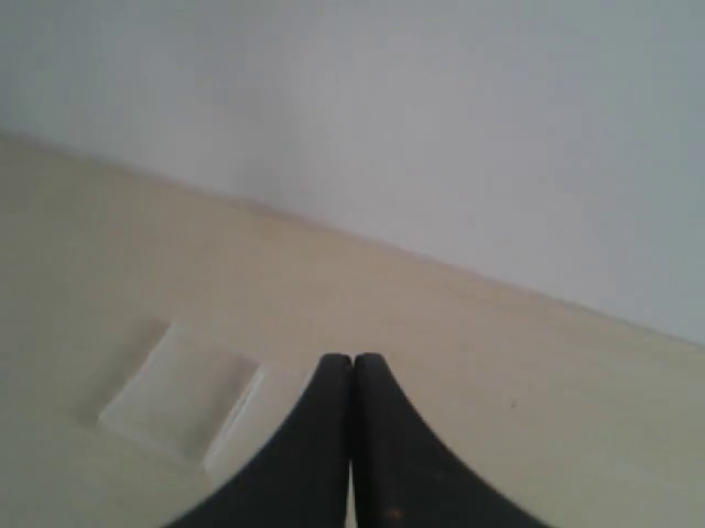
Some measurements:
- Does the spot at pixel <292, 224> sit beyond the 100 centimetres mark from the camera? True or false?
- False.
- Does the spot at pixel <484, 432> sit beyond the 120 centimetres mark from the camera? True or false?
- False.
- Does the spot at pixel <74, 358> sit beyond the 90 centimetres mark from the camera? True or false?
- False.
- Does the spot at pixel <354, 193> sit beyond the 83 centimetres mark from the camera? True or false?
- False.
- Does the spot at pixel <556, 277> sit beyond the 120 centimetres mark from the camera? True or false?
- False.
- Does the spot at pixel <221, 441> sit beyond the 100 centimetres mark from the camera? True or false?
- False.
